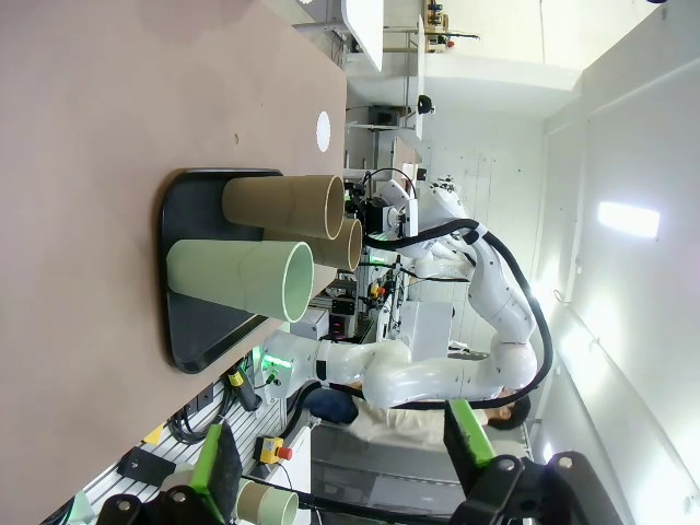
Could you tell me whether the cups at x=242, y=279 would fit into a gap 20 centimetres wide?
yes

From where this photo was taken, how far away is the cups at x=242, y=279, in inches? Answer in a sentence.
Relative to the camera, the cups at x=242, y=279 sits at a depth of 15.3 inches.

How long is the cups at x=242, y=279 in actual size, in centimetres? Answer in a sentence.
End to end, the cups at x=242, y=279 spans about 17.0 centimetres.

